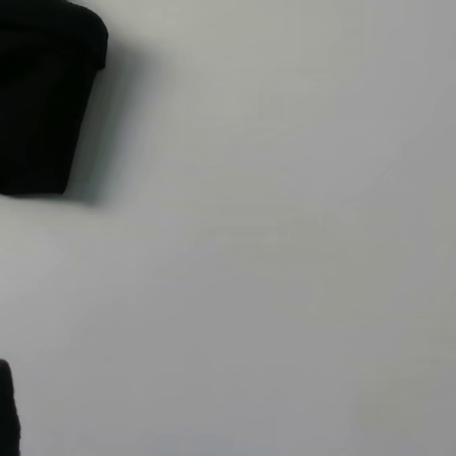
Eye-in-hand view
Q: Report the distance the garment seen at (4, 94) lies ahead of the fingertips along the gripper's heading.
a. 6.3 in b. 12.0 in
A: b.
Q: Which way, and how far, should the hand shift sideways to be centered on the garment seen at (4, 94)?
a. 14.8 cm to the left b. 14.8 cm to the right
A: a.
